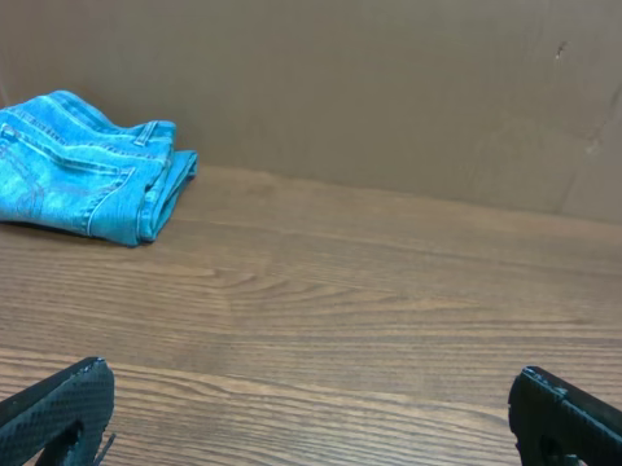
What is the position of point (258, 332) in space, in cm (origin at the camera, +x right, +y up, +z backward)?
(-4.2, -8.0, -34.0)

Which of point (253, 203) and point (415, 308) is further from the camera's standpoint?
point (253, 203)

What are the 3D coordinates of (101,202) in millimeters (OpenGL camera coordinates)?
(-200, 29, -403)

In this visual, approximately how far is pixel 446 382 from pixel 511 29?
430 mm

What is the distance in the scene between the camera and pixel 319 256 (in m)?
0.446

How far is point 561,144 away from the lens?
0.577m

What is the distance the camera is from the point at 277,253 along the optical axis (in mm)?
443

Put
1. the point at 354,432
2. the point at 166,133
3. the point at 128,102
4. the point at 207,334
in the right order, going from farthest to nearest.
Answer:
the point at 128,102
the point at 166,133
the point at 207,334
the point at 354,432

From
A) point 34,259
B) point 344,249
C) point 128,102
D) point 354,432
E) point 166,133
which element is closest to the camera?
point 354,432

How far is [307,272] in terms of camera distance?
42.0 cm

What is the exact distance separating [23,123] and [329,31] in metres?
0.366

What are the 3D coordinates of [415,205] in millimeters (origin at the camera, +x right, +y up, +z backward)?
(148, 39, -594)

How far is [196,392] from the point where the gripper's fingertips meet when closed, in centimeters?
21.6

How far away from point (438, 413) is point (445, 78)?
415 mm

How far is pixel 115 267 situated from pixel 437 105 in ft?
1.428

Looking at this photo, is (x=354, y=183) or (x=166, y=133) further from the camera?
(x=354, y=183)

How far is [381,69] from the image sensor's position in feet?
1.756

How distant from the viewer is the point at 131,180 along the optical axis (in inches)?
16.92

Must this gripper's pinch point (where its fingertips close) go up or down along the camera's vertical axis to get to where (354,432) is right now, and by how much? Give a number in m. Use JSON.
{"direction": "down", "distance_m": 0.097}

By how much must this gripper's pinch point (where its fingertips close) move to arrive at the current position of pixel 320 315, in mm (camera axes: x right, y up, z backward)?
(9, -38, -272)

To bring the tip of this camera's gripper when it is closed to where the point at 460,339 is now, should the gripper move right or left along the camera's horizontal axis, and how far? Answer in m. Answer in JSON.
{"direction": "right", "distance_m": 0.131}

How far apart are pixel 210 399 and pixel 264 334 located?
71mm

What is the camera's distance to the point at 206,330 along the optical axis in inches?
13.12

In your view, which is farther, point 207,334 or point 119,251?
point 119,251

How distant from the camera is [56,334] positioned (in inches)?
12.19

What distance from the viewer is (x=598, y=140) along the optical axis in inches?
22.55

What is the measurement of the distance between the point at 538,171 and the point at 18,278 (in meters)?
0.637
